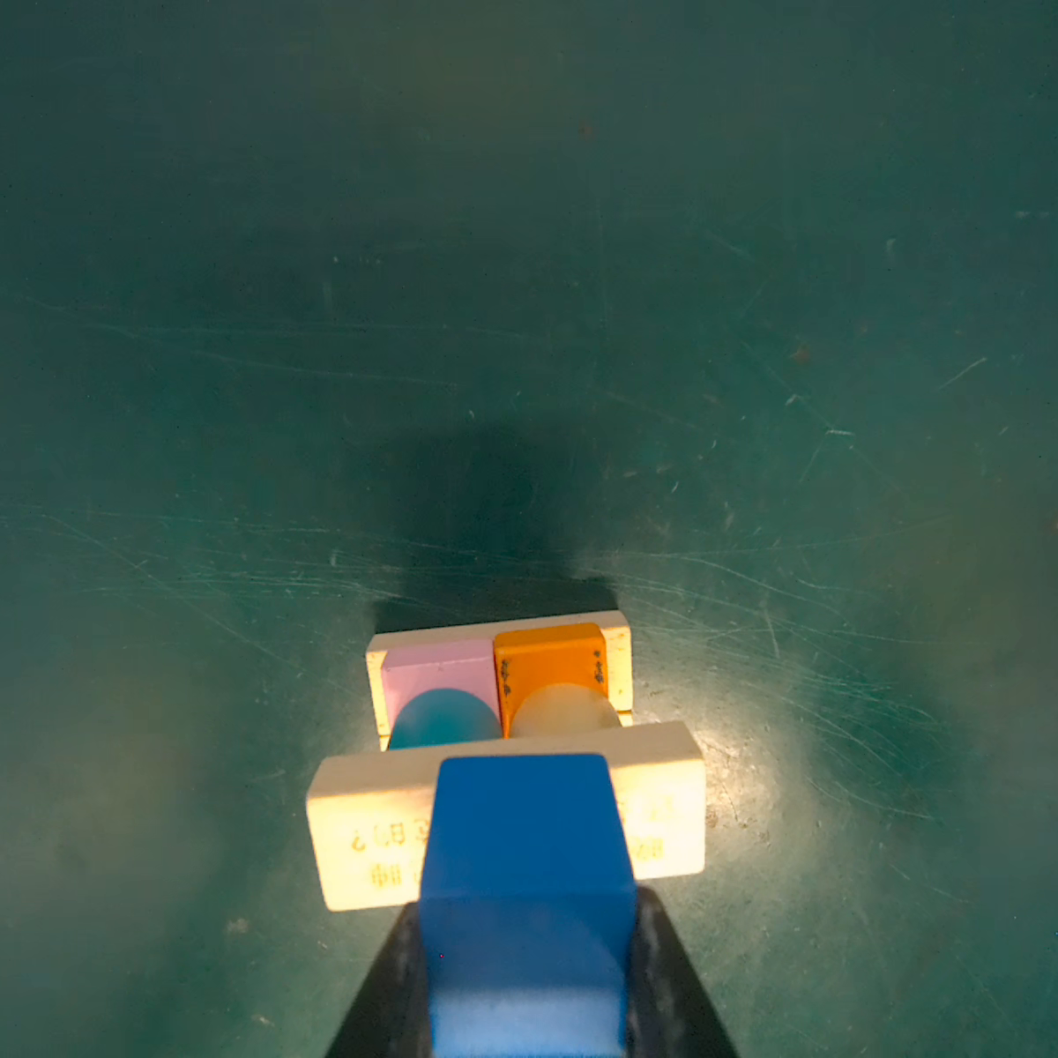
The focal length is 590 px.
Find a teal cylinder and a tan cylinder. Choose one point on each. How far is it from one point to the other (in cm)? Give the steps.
Teal cylinder: at (444, 718), depth ≈ 14.8 cm
Tan cylinder: at (561, 713), depth ≈ 14.4 cm
Offset across the image ≈ 2.9 cm
Depth offset = 14.8 - 14.4 = 0.4 cm
Total distance = sqrt(offset across the image^2 + depth offset^2) = sqrt(2.9^2 + 0.4^2) = 2.9 cm
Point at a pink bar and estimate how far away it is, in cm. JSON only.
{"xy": [432, 666], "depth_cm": 15.8}
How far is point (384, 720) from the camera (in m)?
0.175
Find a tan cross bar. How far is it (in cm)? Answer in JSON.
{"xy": [364, 826], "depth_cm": 11.3}
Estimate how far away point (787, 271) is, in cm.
16.2
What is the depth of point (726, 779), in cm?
20.1
